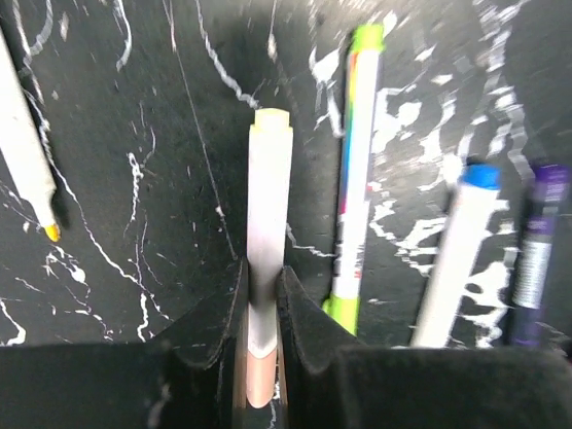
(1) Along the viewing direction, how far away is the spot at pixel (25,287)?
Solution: 170 millimeters
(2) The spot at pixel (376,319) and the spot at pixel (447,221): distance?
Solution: 52 millimeters
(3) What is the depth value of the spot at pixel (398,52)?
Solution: 139 millimeters
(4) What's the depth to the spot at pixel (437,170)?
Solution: 154 millimeters
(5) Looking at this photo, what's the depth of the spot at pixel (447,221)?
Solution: 162 millimeters
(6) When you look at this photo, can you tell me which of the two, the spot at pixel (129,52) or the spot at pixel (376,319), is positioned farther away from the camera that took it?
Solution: The spot at pixel (376,319)
